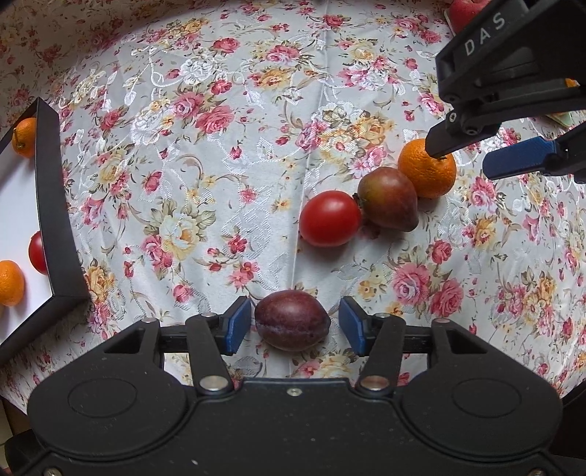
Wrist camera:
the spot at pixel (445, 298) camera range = 161mm.
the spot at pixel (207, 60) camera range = 194mm.
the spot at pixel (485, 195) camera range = 174mm.
